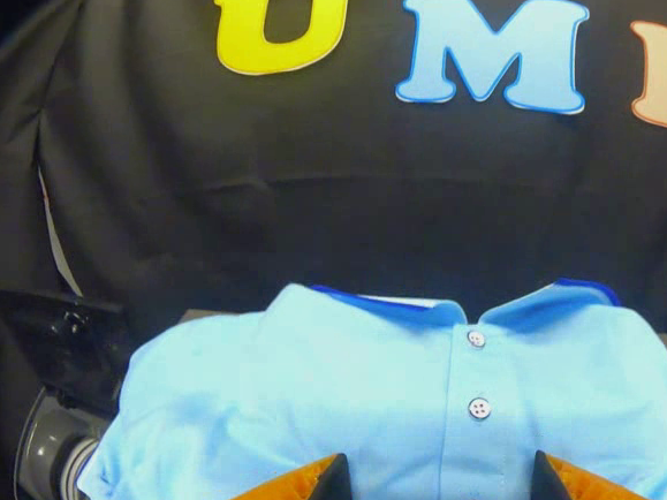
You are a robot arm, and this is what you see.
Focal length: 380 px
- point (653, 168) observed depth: 54 centimeters
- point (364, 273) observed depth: 86 centimeters
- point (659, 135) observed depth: 51 centimeters
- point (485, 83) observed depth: 61 centimeters
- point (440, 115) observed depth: 67 centimeters
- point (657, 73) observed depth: 46 centimeters
